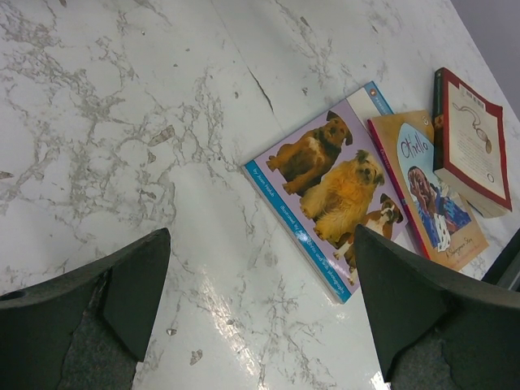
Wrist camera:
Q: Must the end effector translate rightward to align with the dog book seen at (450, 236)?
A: yes
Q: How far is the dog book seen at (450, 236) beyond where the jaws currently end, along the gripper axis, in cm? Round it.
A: About 12cm.
